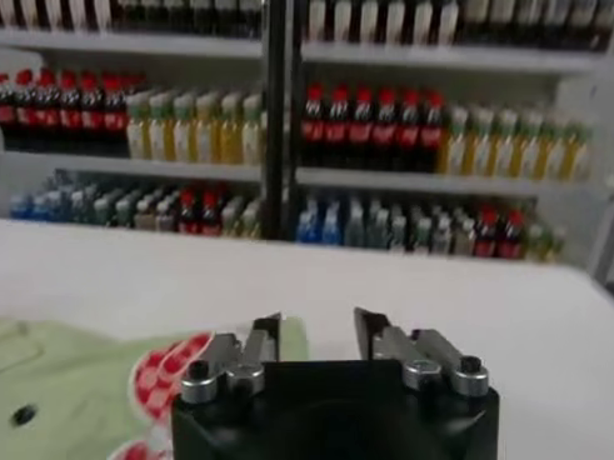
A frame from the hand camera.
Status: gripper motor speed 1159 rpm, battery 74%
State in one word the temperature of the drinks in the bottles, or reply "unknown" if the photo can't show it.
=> Unknown
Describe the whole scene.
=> A black gripper points over a white table with a light green cloth that has red and white patterned patches on it. Behind the table, shelves hold rows of bottles, including dark ones with red caps and labels and yellow ones with pale caps.
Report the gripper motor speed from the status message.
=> 1159 rpm
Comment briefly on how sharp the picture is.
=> Blurry and low-resolution
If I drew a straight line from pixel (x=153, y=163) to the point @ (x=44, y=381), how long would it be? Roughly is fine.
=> approx. 107 centimetres
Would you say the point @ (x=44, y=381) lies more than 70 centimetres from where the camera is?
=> no
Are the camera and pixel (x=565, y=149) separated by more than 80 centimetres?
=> yes
